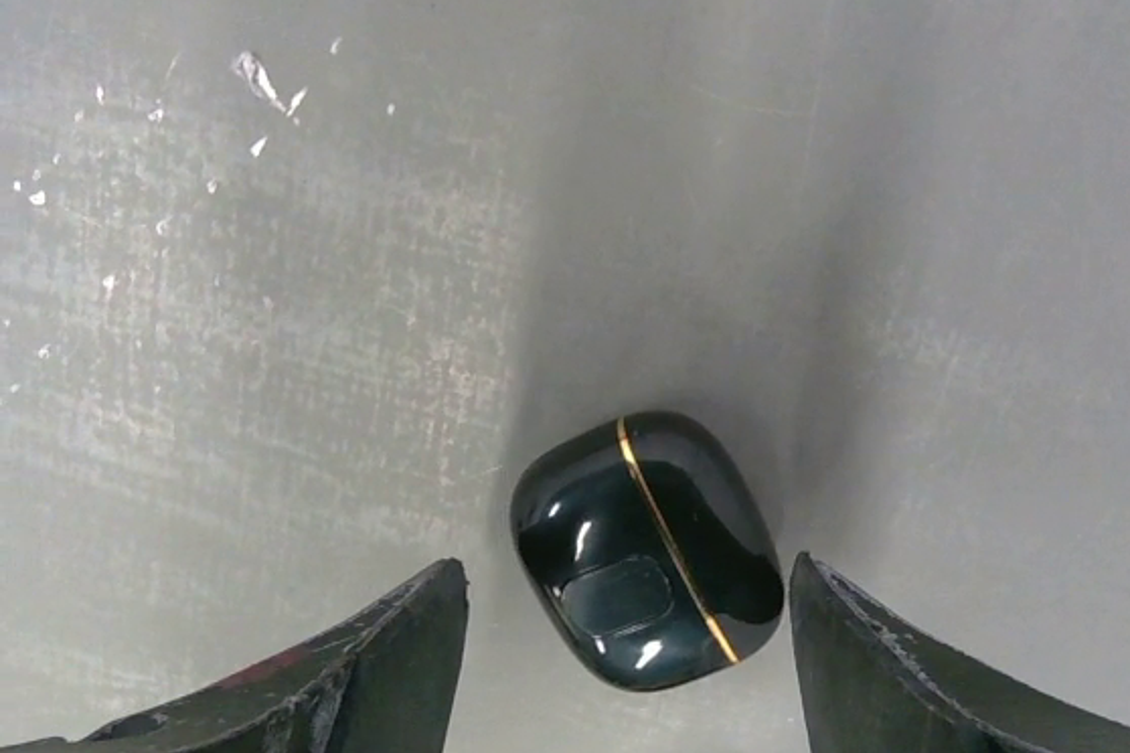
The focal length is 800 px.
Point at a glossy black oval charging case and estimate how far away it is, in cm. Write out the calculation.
Pixel: (644, 549)
Endpoints: (588, 434), (708, 673)
Span in the image = √((708 − 588)² + (673 − 434)²) = 267 px
Real span ≈ 4.8 cm
Depth = focal length × real span / span in the image = 800 × 4.8 / 267 = 14.4 cm
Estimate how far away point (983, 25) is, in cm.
13.1
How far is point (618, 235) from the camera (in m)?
0.144
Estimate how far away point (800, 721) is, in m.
0.180
